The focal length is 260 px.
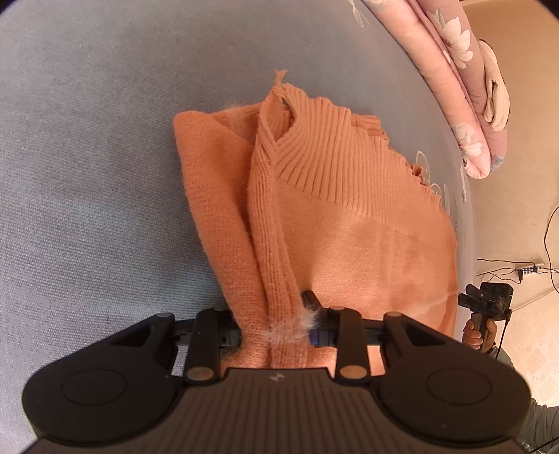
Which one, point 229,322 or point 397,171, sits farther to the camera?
point 397,171

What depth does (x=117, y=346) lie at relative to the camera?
0.063 metres

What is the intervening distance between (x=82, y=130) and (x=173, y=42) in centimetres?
8.7

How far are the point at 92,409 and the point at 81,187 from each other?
10.5 cm

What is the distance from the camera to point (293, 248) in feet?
0.494

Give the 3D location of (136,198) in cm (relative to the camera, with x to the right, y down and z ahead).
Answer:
(-7.3, -1.9, 12.1)

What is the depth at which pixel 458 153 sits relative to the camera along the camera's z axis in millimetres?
665

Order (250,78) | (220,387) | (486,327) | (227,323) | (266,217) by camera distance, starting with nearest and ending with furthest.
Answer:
(220,387), (227,323), (266,217), (250,78), (486,327)

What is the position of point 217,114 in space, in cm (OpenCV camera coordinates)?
(-3.5, -7.1, 14.0)

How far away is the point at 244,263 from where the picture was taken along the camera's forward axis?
0.364 feet

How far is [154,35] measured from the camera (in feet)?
0.394

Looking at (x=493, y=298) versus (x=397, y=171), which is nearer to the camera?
(x=397, y=171)

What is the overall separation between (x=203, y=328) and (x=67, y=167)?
0.104 metres

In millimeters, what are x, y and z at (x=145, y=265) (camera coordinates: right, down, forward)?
(-68, 16, 123)

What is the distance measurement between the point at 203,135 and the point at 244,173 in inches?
1.13

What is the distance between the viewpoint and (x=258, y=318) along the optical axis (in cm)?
10.5

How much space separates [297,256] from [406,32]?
1.829 ft

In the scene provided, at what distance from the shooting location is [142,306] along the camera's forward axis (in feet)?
0.394

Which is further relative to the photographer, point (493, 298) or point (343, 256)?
point (493, 298)

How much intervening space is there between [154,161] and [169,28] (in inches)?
4.04

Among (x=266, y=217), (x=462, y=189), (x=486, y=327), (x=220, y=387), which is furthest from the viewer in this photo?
(x=462, y=189)

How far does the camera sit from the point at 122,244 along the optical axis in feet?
0.380

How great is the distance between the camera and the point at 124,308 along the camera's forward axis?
0.114m
